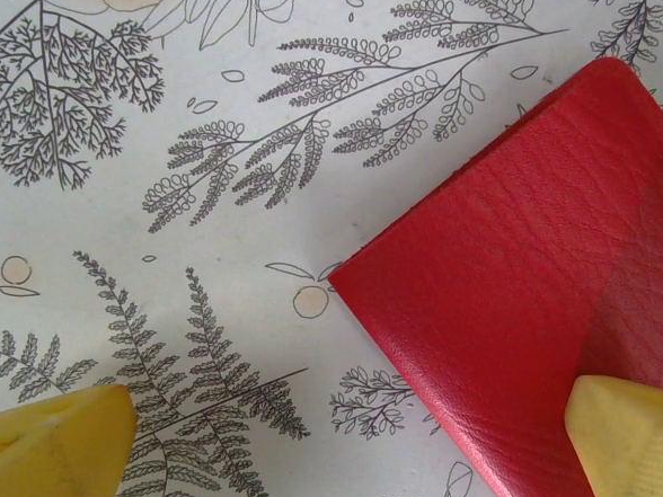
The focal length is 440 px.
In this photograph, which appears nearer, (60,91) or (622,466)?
(622,466)

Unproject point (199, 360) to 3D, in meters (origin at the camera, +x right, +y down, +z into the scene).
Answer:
(-0.032, 0.027, 0.108)

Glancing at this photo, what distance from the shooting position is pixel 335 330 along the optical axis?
0.11m

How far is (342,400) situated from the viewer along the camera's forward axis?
0.11 metres

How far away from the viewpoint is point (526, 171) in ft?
0.29

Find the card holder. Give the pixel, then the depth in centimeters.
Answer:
(542, 298), 9.0 centimeters

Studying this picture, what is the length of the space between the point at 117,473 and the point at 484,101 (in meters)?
0.12

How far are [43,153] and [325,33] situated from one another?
7.6 cm

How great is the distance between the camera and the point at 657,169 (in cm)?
8.8

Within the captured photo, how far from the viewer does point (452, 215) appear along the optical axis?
3.57 inches

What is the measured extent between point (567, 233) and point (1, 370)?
13.6cm

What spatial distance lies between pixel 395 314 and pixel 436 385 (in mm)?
18

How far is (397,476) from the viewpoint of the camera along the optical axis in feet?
0.35

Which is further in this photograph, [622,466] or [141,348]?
[141,348]

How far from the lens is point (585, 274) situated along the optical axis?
0.292 feet

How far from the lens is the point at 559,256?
3.51 inches

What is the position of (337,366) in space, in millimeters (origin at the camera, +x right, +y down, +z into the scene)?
(2, 29, 107)
